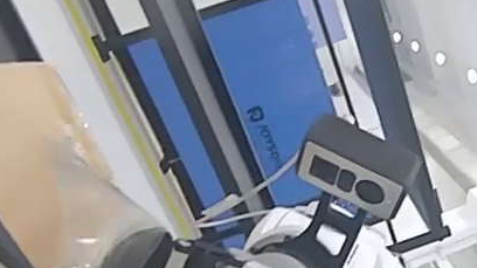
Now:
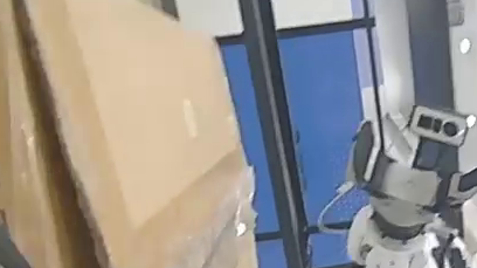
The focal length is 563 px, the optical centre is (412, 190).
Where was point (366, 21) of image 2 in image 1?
out of view
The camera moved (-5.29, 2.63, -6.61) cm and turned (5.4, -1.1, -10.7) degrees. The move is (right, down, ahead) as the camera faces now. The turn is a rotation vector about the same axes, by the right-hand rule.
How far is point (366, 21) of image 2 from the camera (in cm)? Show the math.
Same point in image 1: out of view, so can't triangulate
Depth ≈ 316.2 cm
